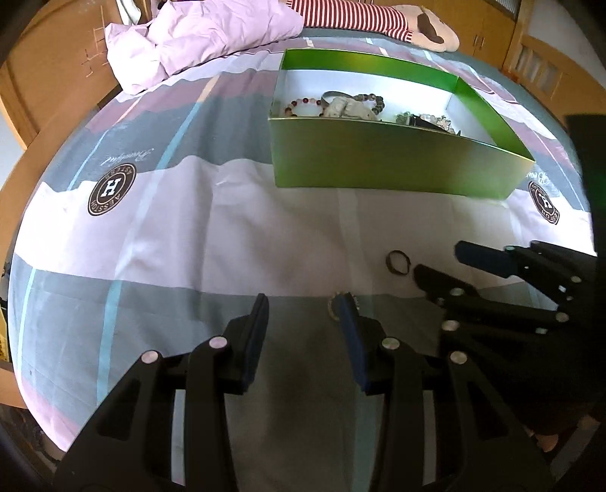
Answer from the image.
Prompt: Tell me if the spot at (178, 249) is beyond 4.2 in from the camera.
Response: Yep.

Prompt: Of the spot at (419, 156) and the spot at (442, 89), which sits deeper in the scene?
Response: The spot at (442, 89).

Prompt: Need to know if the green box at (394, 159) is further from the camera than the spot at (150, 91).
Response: Nope.

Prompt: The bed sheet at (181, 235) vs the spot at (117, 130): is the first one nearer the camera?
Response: Yep.

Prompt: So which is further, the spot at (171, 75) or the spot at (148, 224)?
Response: The spot at (171, 75).

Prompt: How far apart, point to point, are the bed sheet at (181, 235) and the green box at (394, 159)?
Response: 7 in.

